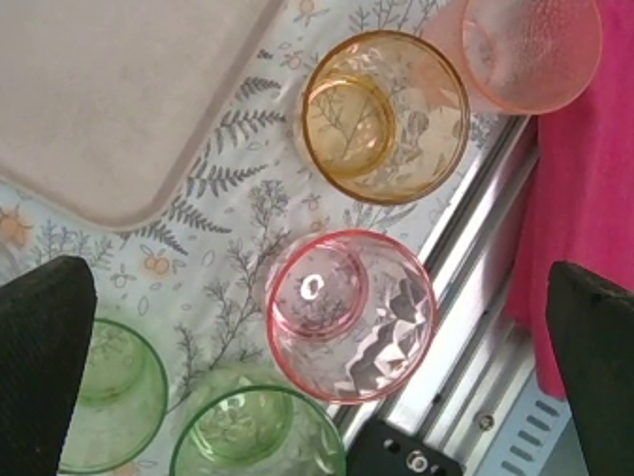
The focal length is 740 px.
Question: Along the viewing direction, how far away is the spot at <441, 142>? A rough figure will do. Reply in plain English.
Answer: From the lens, the spot at <441, 142> is about 0.38 m away.

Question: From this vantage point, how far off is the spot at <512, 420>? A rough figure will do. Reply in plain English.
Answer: As far as I can tell, the spot at <512, 420> is 0.48 m from the camera.

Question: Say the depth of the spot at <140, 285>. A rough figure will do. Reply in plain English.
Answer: The estimated depth of the spot at <140, 285> from the camera is 0.42 m.

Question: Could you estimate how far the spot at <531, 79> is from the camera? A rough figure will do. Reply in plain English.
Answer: The camera sees the spot at <531, 79> at a depth of 0.39 m.

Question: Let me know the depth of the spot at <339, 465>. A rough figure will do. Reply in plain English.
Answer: The spot at <339, 465> appears at a camera distance of 0.37 m.

